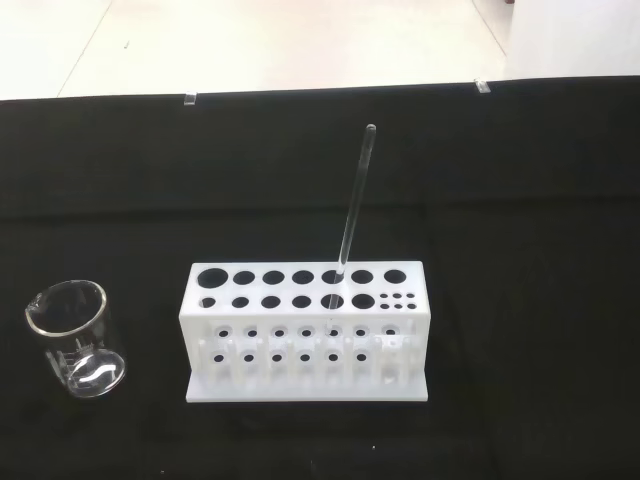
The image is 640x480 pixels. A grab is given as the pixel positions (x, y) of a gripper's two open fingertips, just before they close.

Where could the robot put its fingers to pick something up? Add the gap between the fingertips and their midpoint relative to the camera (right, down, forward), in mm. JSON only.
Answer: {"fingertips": [[338, 167], [379, 155]], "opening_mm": 38, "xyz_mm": [29, -64, 497]}

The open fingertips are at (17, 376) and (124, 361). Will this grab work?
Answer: No

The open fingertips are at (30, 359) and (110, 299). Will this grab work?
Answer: Yes

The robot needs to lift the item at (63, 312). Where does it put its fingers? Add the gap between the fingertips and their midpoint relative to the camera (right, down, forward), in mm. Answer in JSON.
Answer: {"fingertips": [[24, 349], [123, 308]], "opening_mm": 90, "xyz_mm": [-229, 82, 569]}

